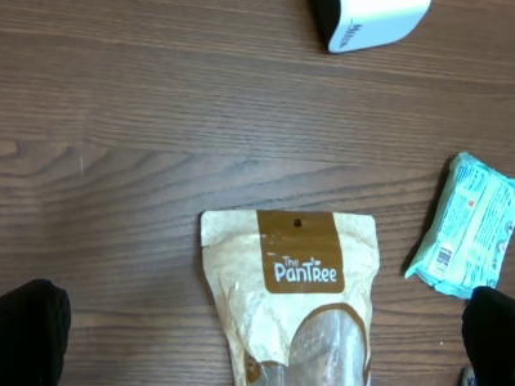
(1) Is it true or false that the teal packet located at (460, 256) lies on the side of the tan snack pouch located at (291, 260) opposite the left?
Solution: true
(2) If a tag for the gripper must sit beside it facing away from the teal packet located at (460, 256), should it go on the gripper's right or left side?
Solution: left
